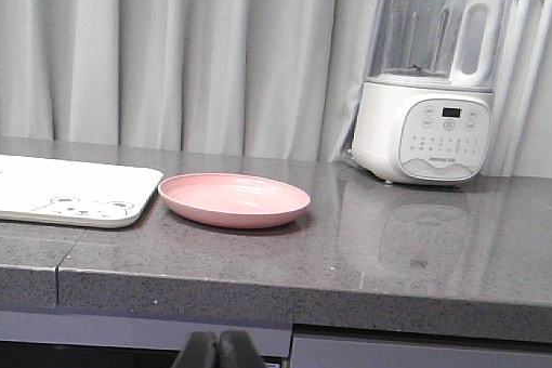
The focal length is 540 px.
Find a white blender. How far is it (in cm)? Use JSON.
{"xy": [422, 129], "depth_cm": 87.6}
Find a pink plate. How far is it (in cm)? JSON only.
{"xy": [213, 199], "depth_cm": 73.3}
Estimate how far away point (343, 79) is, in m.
1.07
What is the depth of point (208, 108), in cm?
109.1
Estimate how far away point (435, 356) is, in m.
0.53
